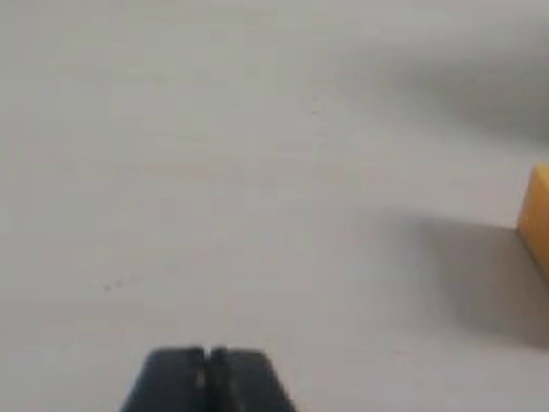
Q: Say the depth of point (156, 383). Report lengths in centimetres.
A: 10.5 cm.
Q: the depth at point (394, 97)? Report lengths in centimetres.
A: 49.9 cm.
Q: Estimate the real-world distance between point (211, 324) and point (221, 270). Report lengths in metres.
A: 0.028 m.
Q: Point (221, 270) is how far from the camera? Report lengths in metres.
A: 0.385 m.
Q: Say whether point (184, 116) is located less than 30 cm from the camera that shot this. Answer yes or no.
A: No.
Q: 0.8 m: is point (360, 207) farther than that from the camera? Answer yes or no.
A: No.
